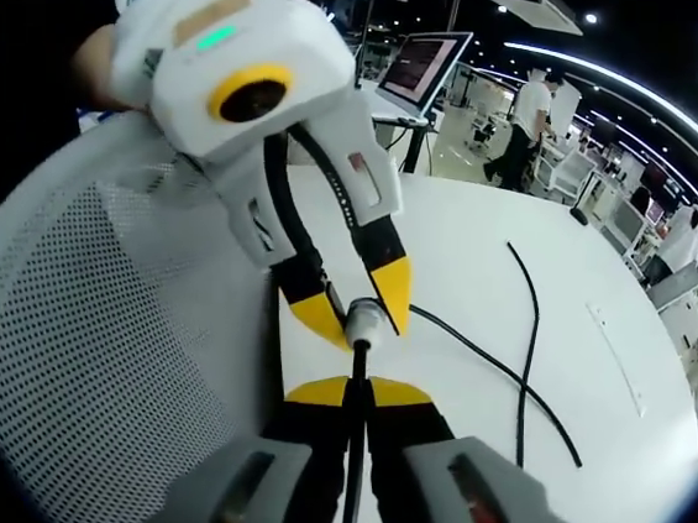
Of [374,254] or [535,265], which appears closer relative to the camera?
[374,254]

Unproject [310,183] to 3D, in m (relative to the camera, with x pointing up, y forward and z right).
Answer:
(0.155, 0.503, -0.077)

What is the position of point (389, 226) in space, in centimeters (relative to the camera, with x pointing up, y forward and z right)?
(1.7, 12.3, 1.9)

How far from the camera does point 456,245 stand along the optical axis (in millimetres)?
425

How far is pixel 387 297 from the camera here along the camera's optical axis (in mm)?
133

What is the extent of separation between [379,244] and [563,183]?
2.681 meters

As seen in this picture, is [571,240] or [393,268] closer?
[393,268]

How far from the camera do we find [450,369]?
0.254 m

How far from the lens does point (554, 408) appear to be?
212 mm

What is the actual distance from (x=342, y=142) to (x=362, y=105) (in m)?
0.020

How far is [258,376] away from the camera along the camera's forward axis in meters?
0.231

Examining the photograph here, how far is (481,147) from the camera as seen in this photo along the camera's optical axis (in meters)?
3.766

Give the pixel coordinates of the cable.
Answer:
(356, 459)

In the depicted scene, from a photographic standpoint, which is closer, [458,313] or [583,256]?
[458,313]

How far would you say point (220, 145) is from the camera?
0.282ft

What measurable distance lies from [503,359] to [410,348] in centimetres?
12.7

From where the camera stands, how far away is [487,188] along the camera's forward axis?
2.185 feet

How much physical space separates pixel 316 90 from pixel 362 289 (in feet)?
0.869
